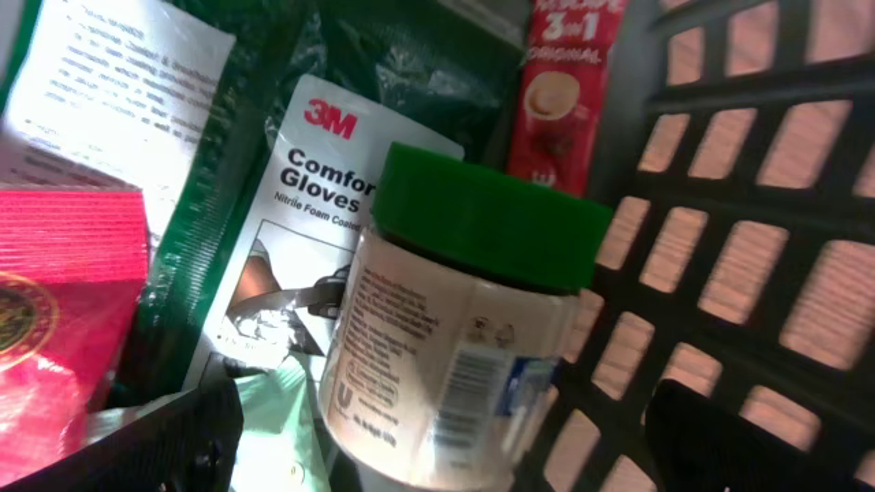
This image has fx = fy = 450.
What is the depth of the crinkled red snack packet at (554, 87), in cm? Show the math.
True span ≈ 2.9 cm
Edge pixels: (522, 80), (604, 98)
Span in the image = √((604 − 522)² + (98 − 80)²) = 84 px
Depth = focal length × true span / span in the image = 450 × 2.9 / 84 = 15.5 cm
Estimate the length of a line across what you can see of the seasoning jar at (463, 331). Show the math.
True span ≈ 5.9 cm
Edge pixels: (344, 293), (556, 362)
Span in the image = √((556 − 344)² + (362 − 293)²) = 223 px
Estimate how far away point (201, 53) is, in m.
0.129
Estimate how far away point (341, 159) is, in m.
0.141
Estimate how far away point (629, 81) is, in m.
0.162
